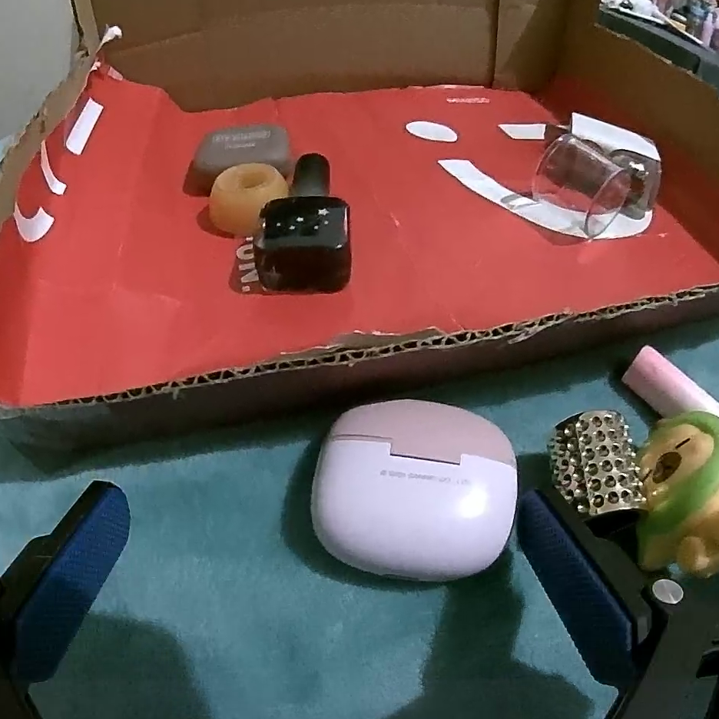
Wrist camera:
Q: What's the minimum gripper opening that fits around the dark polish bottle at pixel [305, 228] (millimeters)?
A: approx. 33 millimeters
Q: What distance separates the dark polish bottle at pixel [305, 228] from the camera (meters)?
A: approx. 0.165 meters
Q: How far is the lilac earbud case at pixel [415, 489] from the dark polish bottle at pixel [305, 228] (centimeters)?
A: approx. 10.2 centimeters
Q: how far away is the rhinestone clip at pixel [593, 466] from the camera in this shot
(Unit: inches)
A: approx. 4.2 inches
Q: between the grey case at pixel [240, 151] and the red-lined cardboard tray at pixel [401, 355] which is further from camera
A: the grey case
